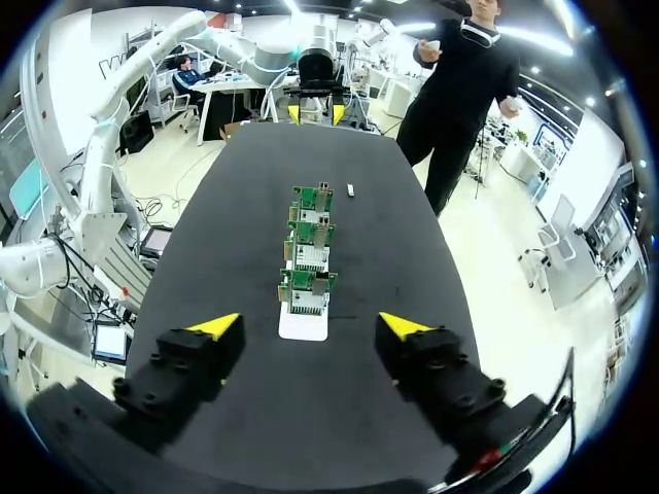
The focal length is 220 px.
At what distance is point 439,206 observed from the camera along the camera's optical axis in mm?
1224

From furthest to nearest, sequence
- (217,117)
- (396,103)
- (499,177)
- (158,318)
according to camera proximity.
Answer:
(396,103) → (499,177) → (217,117) → (158,318)

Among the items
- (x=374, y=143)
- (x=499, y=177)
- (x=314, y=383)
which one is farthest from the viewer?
(x=499, y=177)

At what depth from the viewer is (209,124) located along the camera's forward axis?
2.09 meters

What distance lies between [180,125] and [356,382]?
3781 millimetres

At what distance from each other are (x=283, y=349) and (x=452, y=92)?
3.954 feet

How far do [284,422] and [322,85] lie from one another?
0.60 m

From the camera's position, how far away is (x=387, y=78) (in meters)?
3.74

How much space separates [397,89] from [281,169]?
3800 millimetres

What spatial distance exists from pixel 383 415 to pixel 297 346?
0.611 ft

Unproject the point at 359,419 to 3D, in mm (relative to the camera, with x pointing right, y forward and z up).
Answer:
(64, 245, -274)

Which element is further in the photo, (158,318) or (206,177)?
(206,177)

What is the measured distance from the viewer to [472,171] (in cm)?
242.7

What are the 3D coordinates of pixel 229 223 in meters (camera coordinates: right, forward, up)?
(-0.201, 0.467, 0.038)

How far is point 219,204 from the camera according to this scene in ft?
1.65

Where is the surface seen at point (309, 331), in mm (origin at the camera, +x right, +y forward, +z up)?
(-14, 336, -150)

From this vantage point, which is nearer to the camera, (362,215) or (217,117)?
(362,215)

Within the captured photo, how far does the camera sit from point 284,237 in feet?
1.50

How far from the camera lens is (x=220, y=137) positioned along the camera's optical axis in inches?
87.86

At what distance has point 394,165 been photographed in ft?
2.28

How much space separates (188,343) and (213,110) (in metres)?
2.70

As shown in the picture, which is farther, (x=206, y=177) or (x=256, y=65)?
(x=206, y=177)

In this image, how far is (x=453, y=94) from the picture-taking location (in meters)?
0.72
